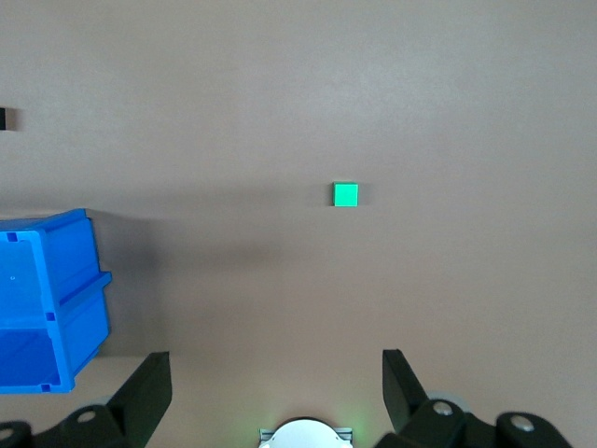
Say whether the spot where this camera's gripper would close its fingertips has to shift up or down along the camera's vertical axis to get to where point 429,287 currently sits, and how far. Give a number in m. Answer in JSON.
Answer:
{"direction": "down", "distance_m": 0.050}

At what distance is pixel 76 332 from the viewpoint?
0.558 m

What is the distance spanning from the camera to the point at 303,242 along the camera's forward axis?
2.027 feet

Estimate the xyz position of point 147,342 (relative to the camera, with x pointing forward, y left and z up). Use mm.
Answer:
(675, 288, -219)

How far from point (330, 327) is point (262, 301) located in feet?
0.435

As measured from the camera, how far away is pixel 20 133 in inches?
22.99

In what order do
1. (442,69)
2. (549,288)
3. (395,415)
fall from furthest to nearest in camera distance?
(549,288) > (442,69) > (395,415)

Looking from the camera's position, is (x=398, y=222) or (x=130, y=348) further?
(x=130, y=348)

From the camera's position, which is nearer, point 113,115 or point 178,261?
point 113,115

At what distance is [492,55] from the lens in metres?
0.535

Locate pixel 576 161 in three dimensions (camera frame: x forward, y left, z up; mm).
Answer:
(571, -441, 102)

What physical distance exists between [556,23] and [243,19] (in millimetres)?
457

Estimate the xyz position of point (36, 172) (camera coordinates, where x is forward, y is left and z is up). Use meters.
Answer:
(0.600, 0.443, 0.089)

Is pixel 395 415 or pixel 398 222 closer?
pixel 395 415

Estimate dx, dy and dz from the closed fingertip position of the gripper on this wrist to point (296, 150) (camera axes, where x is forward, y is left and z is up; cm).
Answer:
(41.6, -0.3, 18.0)

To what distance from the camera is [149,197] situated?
60.5 cm

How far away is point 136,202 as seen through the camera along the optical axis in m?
0.608

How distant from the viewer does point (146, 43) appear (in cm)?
54.5

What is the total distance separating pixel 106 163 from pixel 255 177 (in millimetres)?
247

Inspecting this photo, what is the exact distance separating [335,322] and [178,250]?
0.306 metres

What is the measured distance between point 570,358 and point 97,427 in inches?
31.96

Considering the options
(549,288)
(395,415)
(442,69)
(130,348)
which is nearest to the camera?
(395,415)

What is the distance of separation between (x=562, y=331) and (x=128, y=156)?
0.818 meters

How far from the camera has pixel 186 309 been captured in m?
0.656

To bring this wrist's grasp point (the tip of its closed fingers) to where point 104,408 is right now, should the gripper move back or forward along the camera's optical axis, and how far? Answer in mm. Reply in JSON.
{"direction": "back", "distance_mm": 57}

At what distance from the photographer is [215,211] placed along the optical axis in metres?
0.609

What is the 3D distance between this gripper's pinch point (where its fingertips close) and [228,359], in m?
0.566
